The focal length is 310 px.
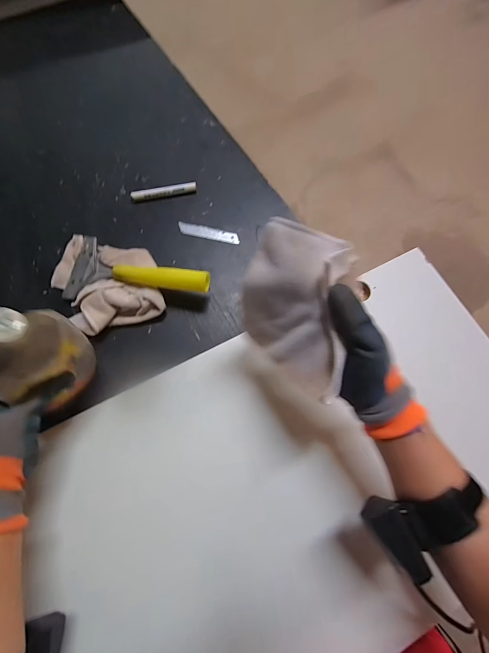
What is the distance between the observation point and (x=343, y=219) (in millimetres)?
1469

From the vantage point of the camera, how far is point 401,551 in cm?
28.2

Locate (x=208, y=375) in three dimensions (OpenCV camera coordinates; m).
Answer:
(-0.049, 0.066, 0.418)

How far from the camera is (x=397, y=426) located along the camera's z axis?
11.80 inches

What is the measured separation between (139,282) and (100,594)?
37.7cm

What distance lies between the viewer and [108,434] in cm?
38.6

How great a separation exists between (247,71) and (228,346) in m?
1.630

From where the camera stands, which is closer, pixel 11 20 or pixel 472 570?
pixel 472 570

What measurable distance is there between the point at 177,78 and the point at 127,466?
714 millimetres

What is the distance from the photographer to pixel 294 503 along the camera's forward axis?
384 millimetres

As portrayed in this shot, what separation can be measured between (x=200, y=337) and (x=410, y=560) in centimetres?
34.4

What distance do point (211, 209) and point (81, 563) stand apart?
0.519 m

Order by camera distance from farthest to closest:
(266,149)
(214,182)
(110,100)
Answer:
(266,149), (110,100), (214,182)

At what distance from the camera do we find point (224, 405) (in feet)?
1.362

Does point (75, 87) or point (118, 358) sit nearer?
point (118, 358)

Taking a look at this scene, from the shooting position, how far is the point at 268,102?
150.6 cm

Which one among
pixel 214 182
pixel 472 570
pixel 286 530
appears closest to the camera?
pixel 472 570

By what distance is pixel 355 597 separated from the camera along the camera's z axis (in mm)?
349

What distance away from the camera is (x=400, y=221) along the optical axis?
4.598ft

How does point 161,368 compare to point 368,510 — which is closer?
point 368,510

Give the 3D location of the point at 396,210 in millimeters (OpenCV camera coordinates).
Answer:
(684, -521, 1393)

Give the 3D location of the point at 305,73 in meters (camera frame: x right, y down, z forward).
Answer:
(0.310, -1.293, 1.580)

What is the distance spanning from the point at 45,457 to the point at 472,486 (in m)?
0.461
